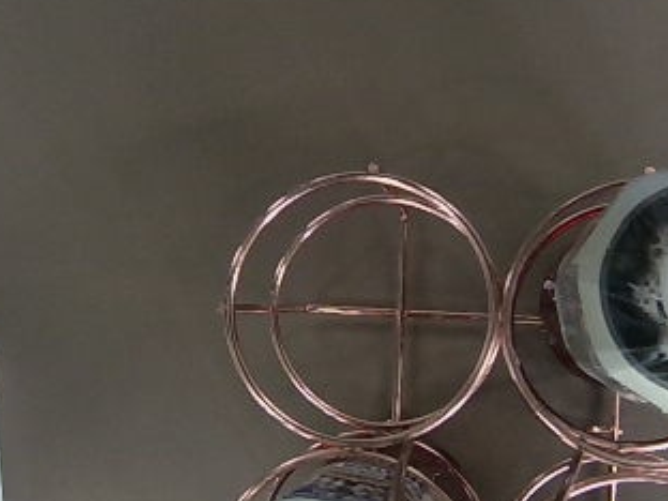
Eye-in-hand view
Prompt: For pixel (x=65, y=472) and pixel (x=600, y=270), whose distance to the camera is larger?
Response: pixel (x=65, y=472)

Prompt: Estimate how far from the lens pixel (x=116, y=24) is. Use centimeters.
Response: 46.4

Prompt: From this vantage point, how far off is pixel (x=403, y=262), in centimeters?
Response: 42.2

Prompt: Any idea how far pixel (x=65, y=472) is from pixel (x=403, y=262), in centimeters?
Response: 17.9

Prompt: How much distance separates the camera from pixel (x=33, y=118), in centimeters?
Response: 46.6

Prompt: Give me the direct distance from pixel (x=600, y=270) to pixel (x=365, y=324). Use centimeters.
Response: 17.4

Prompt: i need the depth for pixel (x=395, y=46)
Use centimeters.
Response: 43.8

